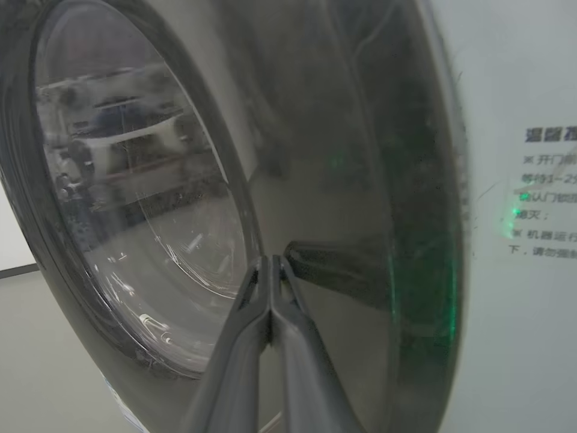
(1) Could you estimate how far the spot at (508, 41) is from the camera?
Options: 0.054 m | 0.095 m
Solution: 0.095 m
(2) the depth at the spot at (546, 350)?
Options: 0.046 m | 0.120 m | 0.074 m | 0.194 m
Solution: 0.120 m
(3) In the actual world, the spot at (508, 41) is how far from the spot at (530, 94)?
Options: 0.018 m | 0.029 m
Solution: 0.018 m
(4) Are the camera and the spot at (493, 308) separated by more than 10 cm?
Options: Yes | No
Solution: Yes
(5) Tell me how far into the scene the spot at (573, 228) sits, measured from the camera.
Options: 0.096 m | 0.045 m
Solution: 0.096 m
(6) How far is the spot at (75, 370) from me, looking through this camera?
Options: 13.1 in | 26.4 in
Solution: 26.4 in
